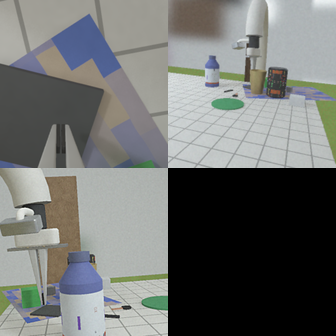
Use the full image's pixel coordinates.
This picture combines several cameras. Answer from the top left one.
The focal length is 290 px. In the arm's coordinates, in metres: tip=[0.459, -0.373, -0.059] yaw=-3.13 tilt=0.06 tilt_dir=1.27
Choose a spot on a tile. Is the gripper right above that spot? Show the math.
Tile: at (35, 114)
Going straight down, the gripper lands at: (60, 117)
Gap right in the picture ≈ -0.017 m
Gap up in the picture ≈ 0.002 m
Picture right, in the arm's axes = (cos(yaw), sin(yaw)) = (cos(-3.13), sin(-3.13)) = (-1.000, -0.012)
Picture up, in the arm's axes = (-sin(yaw), cos(yaw)) = (0.012, -1.000)
Move = gap right × picture right + gap up × picture up = -0.017 × (-1.000, -0.012) + 0.002 × (0.012, -1.000) = (0.017, -0.002) m
Goal = tip + move = (0.459, -0.373) + (0.017, -0.002) = (0.476, -0.375) m
Length of the move = √(0.017² + (-0.002)²) = 0.017 m
Lined up (within 0.02 m)? 0.017 < 0.02, so yes
